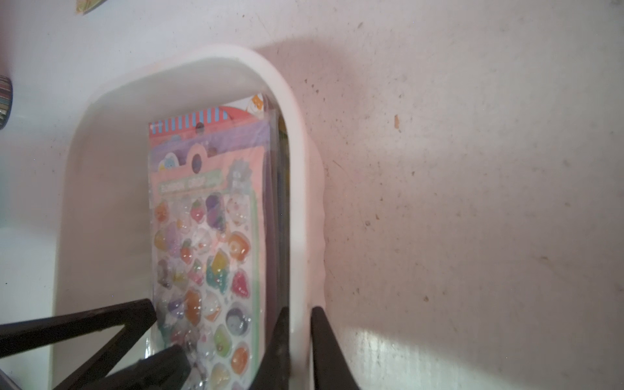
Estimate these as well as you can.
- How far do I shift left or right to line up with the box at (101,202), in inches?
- I'd say 5.5in to the left.
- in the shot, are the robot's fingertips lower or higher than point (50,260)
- In the shot, the robot's fingertips appear lower than point (50,260).
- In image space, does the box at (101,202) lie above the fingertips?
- Yes.
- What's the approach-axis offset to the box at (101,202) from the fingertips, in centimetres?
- About 6.8cm along the axis.
